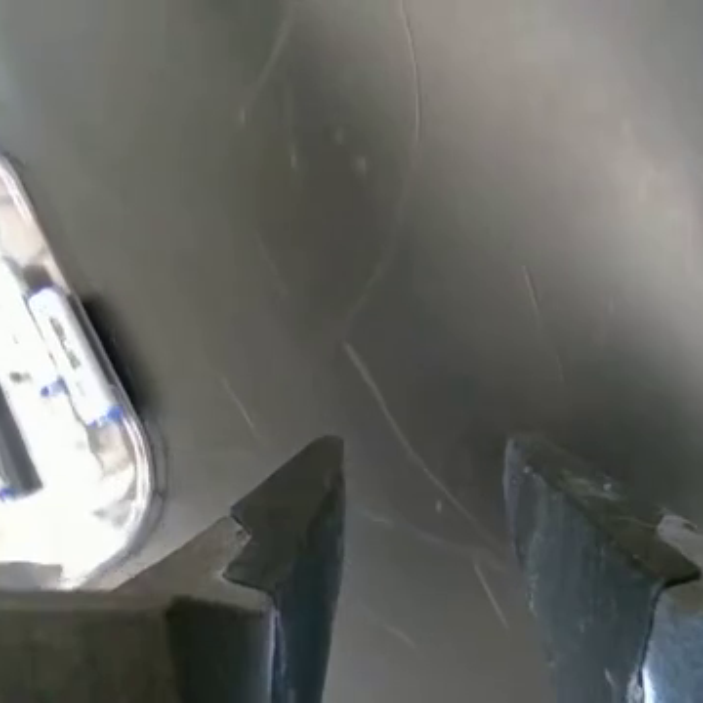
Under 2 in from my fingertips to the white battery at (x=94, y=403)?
no
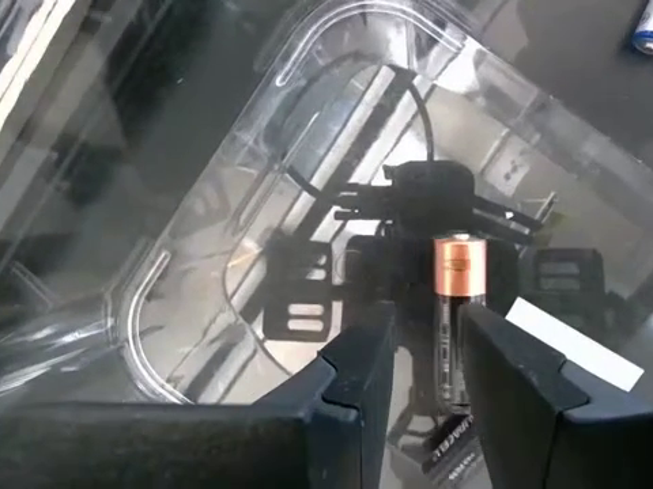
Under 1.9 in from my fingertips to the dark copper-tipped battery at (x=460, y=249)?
yes
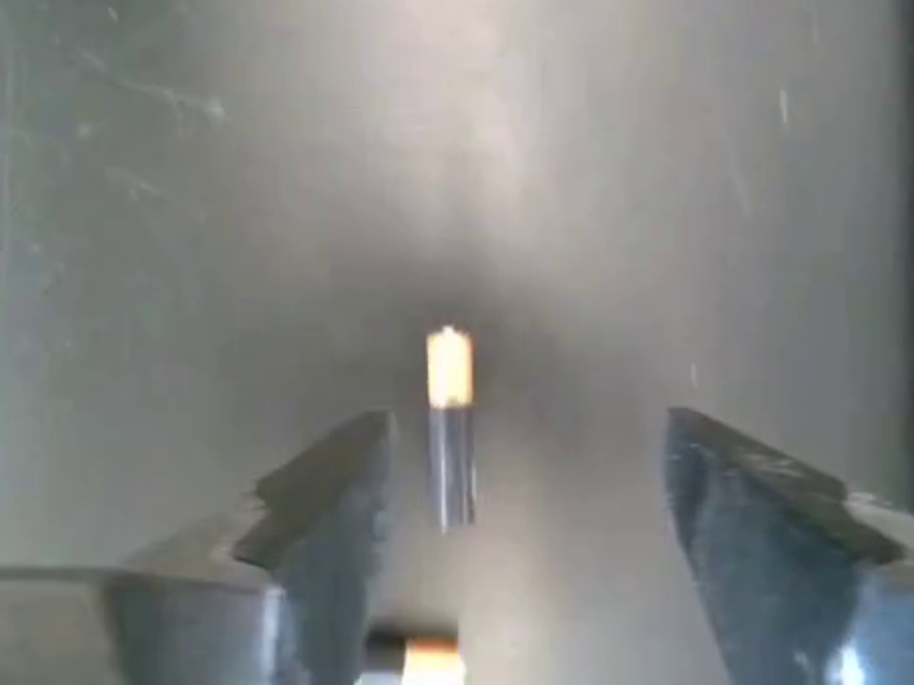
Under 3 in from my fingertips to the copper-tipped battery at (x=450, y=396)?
yes
